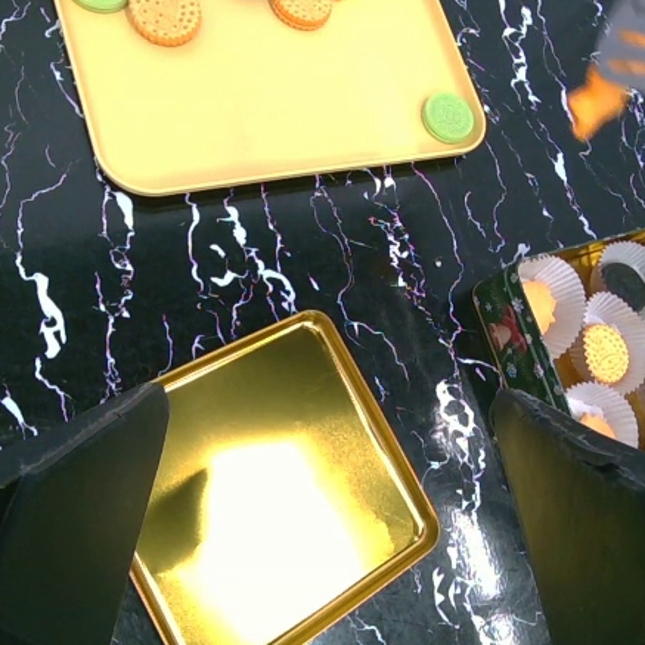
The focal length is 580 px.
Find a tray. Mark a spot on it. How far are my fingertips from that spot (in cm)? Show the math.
Where the fingertips would meet: at (331, 403), depth ≈ 14.9 cm
Tray: at (288, 511), depth ≈ 35.3 cm
Forward = object depth − fingertip depth = 35.3 − 14.9 = 20.4 cm
Right of the fingertips ≈ -2.9 cm
Down from the fingertips ≈ 9.3 cm
Total distance = √(forward² + right² + down²) = √(20.4² + (-2.9)² + 9.3²) = 22.6 cm
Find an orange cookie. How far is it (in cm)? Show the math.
Location: (164, 12)
Edge pixels: (127, 11), (199, 11)
Apparent size = 199 − 127 = 72 px
Real size ≈ 4.9 cm
Depth = focal length × real size / apparent size = 580 × 4.9 / 72 = 39.5 cm
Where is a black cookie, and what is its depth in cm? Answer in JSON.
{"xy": [623, 282], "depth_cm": 47.1}
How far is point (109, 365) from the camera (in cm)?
34.2
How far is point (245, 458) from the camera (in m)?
0.353
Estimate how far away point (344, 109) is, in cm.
44.4
